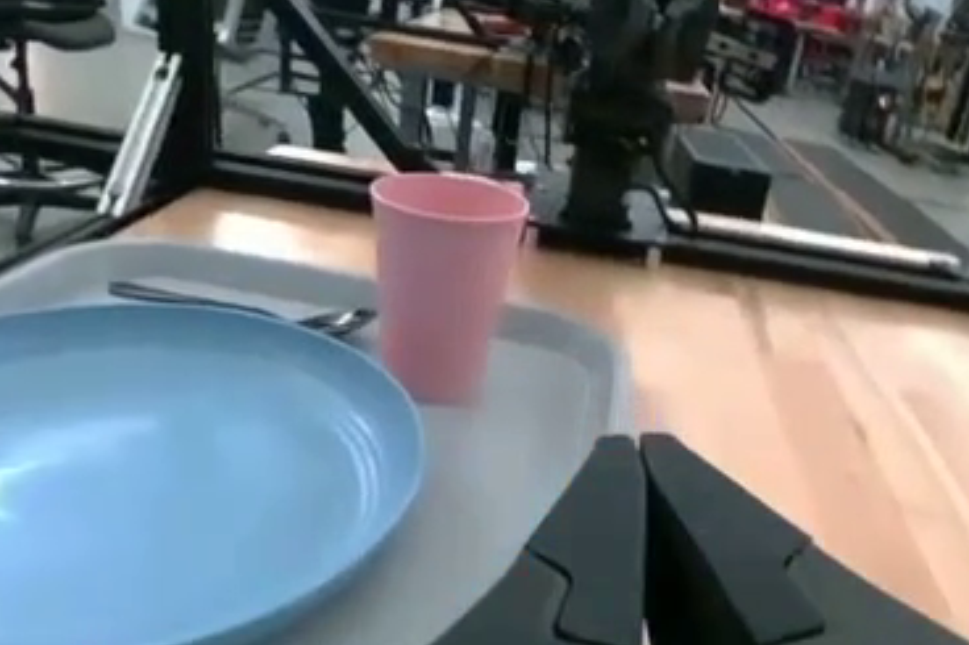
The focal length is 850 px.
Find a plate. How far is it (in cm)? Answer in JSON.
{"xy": [72, 488], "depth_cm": 33.8}
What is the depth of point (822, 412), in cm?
53.2
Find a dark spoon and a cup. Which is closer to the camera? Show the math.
Dark spoon: at (356, 317), depth ≈ 53.5 cm
Cup: at (427, 243), depth ≈ 41.5 cm
Compare the depths: 41.5 < 53.5
Closer: cup
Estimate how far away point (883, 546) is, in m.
0.407
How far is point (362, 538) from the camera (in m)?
0.332
